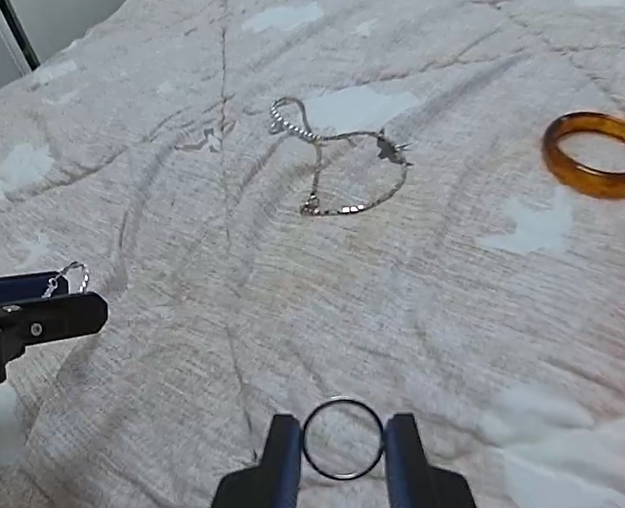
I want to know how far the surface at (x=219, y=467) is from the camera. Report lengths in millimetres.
217 millimetres
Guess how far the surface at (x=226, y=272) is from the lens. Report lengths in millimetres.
297 millimetres
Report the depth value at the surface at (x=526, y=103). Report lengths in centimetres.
32.9 centimetres
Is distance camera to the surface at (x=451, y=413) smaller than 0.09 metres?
no
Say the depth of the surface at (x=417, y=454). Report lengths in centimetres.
10.0 centimetres
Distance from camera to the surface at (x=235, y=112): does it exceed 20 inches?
no
